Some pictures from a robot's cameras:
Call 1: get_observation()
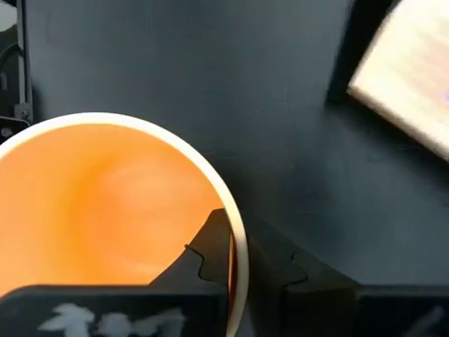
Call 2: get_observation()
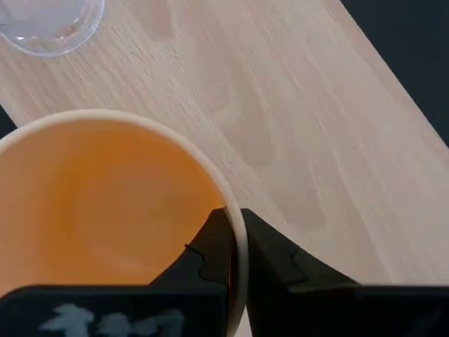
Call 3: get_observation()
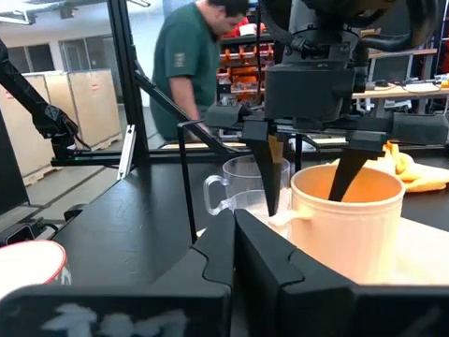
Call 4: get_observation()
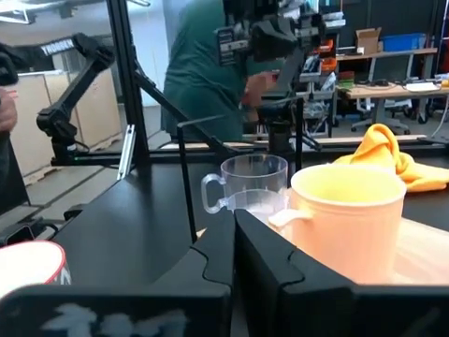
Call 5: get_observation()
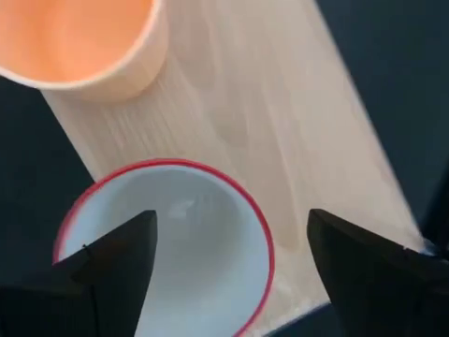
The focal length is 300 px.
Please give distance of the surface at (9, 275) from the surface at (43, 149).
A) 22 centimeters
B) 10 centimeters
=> B
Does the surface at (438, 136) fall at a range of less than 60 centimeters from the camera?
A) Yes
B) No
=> A
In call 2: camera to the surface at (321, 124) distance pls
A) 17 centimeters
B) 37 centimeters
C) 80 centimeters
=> A
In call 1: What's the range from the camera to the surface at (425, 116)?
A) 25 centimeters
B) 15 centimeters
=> B
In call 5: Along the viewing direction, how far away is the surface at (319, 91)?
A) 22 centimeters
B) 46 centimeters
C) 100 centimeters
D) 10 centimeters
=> A
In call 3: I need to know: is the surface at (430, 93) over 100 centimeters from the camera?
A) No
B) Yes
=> B
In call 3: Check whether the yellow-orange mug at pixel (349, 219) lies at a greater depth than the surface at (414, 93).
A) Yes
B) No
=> B
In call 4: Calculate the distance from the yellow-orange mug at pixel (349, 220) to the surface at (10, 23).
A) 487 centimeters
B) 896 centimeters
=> A
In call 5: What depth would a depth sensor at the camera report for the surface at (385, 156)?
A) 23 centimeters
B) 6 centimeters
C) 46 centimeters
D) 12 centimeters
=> A
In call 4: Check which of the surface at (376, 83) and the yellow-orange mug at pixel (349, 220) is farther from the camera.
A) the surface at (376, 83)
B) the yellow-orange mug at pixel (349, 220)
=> A
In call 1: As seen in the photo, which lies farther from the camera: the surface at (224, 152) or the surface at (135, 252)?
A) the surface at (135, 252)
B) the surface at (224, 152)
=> B
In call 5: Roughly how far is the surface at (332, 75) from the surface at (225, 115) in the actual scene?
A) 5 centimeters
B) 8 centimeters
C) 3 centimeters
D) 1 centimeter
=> B
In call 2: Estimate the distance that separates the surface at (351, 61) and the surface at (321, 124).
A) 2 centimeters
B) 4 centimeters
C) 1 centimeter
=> B
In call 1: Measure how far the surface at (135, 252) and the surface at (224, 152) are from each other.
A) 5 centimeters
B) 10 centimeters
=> B
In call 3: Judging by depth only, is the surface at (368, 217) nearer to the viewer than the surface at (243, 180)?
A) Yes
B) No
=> A
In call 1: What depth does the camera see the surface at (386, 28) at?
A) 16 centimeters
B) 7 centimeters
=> A
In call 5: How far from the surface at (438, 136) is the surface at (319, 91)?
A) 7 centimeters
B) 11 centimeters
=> B
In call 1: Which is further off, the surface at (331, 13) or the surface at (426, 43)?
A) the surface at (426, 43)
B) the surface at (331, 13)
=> B
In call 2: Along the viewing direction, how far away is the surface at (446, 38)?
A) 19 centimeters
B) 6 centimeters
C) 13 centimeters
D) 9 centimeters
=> A
